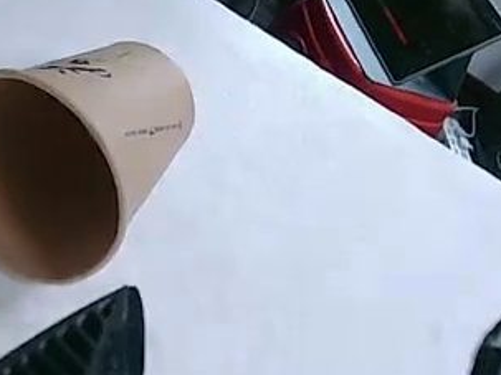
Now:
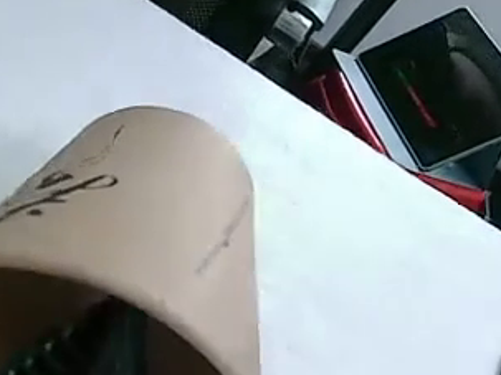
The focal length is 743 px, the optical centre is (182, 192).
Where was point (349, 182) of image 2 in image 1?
[276, 72]
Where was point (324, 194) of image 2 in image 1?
[256, 79]
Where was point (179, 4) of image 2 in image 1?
out of view
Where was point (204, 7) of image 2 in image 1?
out of view
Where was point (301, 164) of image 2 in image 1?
[239, 58]
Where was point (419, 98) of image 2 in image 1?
[394, 16]
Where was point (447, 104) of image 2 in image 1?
[419, 21]
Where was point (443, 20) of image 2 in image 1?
out of view
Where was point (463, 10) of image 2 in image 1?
out of view
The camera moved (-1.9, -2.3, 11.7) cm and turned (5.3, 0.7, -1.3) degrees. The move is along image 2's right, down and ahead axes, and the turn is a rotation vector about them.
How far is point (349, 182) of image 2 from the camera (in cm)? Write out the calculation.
Match in image 1: (276, 72)
Lens distortion: small
With the camera's turn undone = (276, 72) rotated by (-5.3, -0.7, 1.3) degrees = (268, 144)
Shift in x = 268 - 349 = -81 px
Pixels from centre = 268 - 182 = 86 px
Depth = (focal length * move right - pixels from centre * move ahead) / shift = (743 * (-1.9) - 86 * 11.7) / (-81) = (-1411.7 - 1006.2) / (-81) = -2417.9 / (-81) = 29.9 cm
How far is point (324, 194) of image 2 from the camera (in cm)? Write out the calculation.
Match in image 1: (256, 79)
Lens distortion: small
With the camera's turn undone = (256, 79) rotated by (-5.3, -0.7, 1.3) degrees = (248, 150)
Shift in x = 248 - 324 = -76 px
Pixels from centre = 248 - 182 = 66 px
Depth = (focal length * move right - pixels from centre * move ahead) / shift = (743 * (-1.9) - 66 * 11.7) / (-76) = (-1411.7 - 772.2) / (-76) = -2183.9 / (-76) = 28.7 cm
